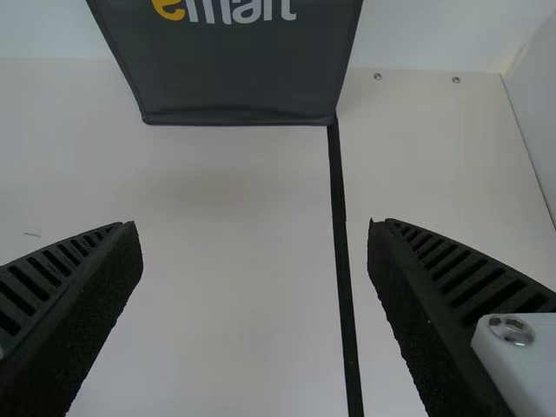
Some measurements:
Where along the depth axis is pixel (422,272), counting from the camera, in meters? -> 0.085 meters
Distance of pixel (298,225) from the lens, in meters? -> 0.466 meters
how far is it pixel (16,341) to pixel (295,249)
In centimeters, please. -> 39.5 centimeters
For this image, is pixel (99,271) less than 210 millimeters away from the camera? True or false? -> true
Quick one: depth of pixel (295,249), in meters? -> 0.451 meters
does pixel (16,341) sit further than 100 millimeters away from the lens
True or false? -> false
